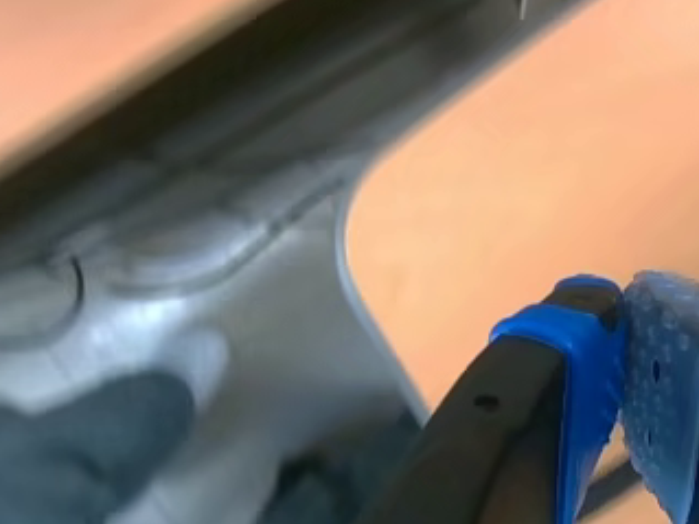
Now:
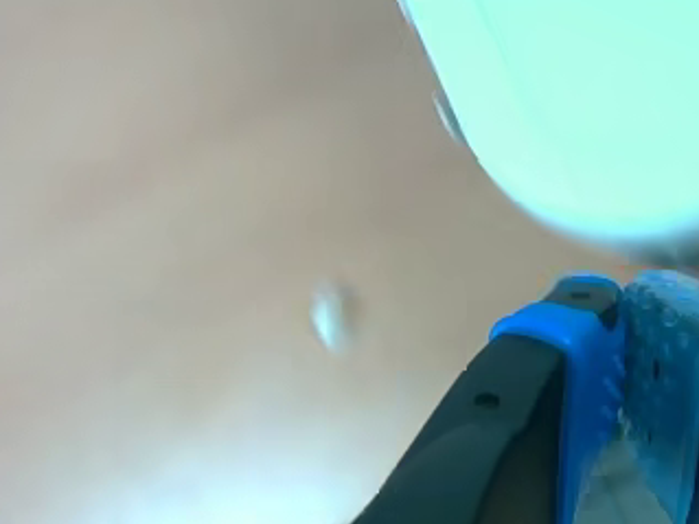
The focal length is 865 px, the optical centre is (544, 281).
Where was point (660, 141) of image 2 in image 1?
out of view
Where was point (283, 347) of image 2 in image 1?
out of view
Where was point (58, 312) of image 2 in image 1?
out of view
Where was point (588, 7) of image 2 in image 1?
out of view
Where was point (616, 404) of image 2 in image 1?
on the gripper
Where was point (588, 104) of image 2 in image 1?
out of view
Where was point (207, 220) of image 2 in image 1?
out of view
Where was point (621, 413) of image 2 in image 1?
on the gripper
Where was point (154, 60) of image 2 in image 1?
out of view
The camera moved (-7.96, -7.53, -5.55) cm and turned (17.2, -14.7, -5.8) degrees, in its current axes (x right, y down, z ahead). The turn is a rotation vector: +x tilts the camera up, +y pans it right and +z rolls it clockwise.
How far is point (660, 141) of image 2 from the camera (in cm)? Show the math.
Same point in image 1: out of view, so can't triangulate
Depth by eye ≈ 25.3 cm
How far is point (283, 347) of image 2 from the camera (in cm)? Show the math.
Same point in image 1: out of view, so can't triangulate
Depth by eye ≈ 53.3 cm
